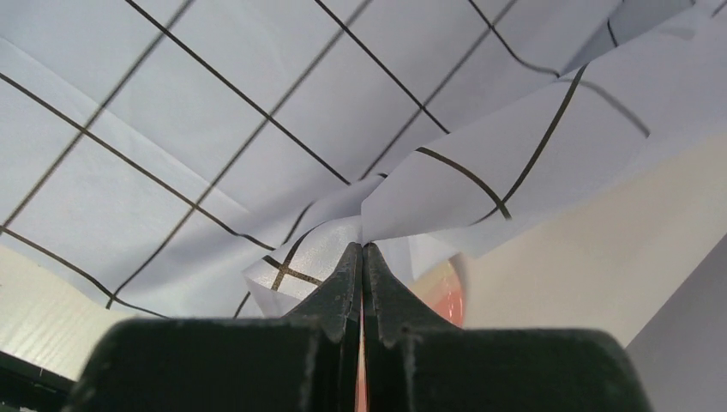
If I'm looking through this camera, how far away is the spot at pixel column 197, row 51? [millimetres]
approximately 238 mm
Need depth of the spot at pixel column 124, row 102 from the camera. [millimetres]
approximately 235 mm
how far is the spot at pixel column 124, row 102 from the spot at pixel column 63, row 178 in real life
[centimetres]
approximately 6.3 cm
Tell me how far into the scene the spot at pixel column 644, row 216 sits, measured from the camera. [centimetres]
approximately 37.7 cm
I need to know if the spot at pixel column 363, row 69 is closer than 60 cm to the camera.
yep
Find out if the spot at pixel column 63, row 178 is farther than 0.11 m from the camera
yep
